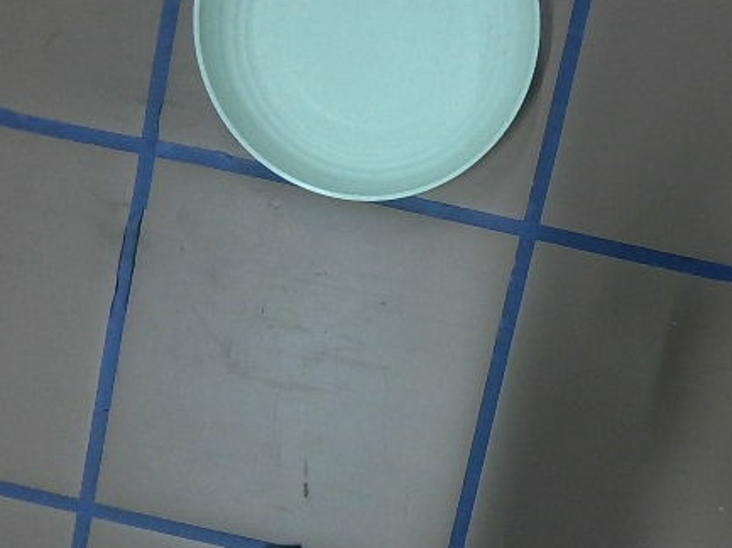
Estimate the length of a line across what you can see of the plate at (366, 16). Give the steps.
Real size ≈ 20.1 cm
Opposite edges: (195, 35), (538, 35)
Apparent size = 538 − 195 = 343 px
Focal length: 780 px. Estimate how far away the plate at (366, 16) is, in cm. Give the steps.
Distance = focal length × real size / apparent size = 780 × 20.1 / 343 = 45.7 cm
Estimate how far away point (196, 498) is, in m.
0.510
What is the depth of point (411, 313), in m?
0.494
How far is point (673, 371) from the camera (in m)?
0.494
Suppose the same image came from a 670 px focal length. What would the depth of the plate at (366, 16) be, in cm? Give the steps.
Distance = focal length × real size / apparent size = 670 × 20.1 / 343 = 39.3 cm
